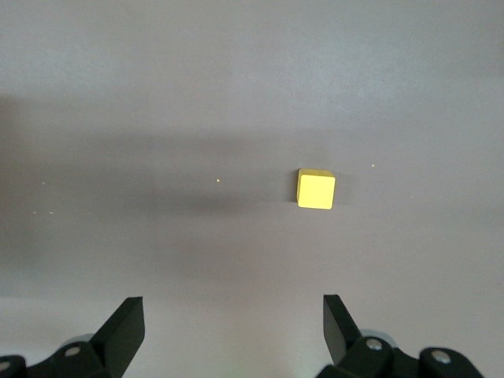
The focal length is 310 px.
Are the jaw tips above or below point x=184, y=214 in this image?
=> below
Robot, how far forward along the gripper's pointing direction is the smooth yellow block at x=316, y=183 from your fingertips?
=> 28.5 centimeters
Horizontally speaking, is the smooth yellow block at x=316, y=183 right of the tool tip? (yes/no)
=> yes
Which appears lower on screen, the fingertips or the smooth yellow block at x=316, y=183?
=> the fingertips
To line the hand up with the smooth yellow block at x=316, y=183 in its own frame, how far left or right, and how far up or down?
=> 10.4 centimeters to the right and 3.7 centimeters up
